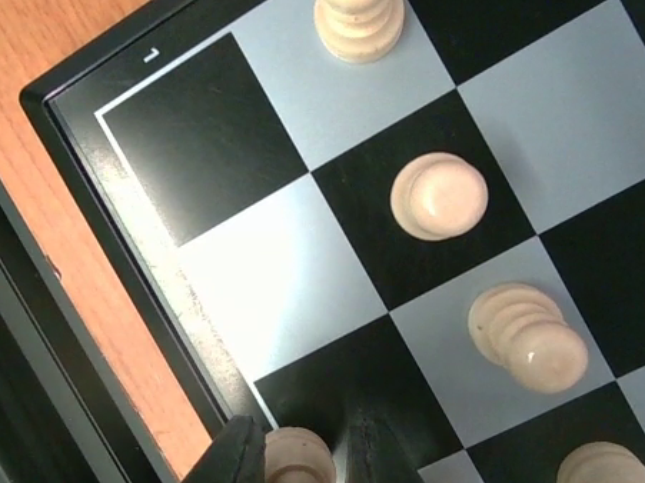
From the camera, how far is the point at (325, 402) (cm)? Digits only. 11.4
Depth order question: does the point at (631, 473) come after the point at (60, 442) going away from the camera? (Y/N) N
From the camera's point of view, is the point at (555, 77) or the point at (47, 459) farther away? point at (47, 459)
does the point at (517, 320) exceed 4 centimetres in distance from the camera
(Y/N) Y
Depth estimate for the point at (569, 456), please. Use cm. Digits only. 10.8
